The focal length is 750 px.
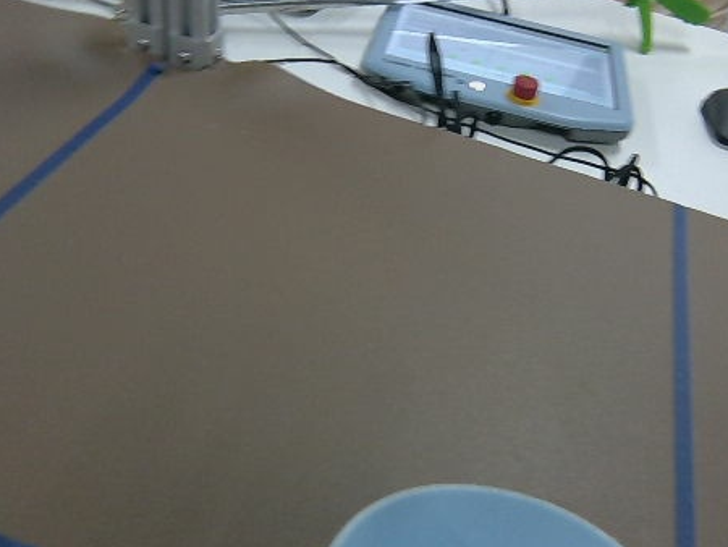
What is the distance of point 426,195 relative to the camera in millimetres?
502

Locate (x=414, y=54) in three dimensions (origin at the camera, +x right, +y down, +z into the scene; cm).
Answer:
(5.3, -22.9, 77.6)

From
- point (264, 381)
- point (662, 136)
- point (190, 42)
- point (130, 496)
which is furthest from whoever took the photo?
point (662, 136)

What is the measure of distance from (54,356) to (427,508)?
0.253 meters

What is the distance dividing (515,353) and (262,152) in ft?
0.720

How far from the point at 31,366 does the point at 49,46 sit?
0.297 meters

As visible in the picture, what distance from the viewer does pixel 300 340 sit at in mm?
396

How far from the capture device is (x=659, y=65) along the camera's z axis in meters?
0.880

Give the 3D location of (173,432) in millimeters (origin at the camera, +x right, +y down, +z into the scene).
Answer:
(-86, 72, 346)

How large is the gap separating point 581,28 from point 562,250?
535 millimetres

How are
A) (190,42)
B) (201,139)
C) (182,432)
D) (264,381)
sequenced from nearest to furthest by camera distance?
(182,432) < (264,381) < (201,139) < (190,42)

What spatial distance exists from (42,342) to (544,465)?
0.251 meters

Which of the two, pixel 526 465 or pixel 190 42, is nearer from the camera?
pixel 526 465

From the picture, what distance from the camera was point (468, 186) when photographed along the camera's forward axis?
515 mm

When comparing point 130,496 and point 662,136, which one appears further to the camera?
point 662,136

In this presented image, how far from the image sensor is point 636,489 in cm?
36.1

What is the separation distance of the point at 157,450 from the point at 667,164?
59.1cm

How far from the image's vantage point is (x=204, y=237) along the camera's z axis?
1.444 ft

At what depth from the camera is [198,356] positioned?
1.242 ft

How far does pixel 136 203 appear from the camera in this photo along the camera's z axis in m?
0.452

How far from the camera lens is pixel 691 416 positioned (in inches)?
15.67

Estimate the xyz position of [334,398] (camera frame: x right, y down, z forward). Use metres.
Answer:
(-0.015, 0.062, 0.373)

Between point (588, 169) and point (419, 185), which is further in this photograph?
point (588, 169)
